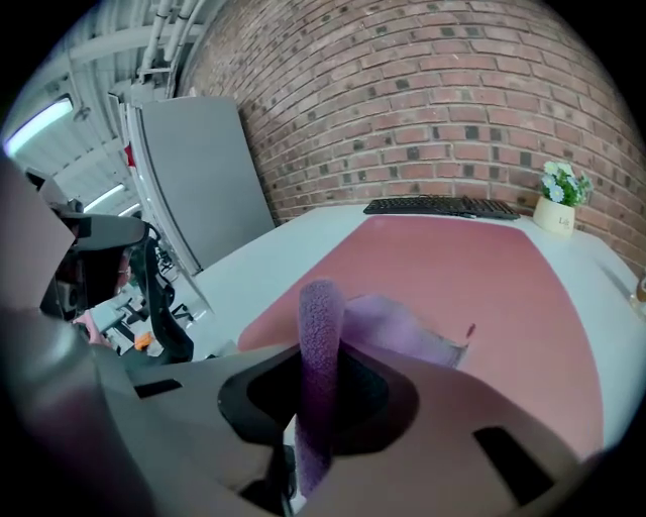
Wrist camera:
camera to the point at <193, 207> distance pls approx. 52.8 centimeters
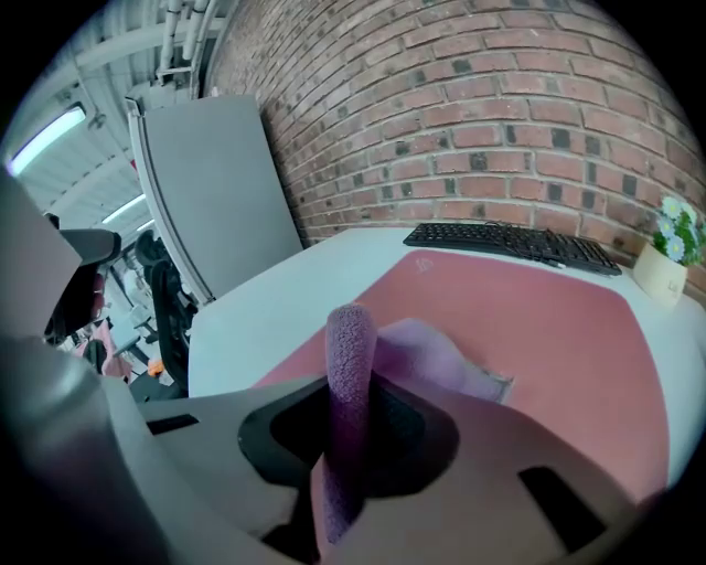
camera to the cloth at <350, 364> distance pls approx. 8.6 centimeters
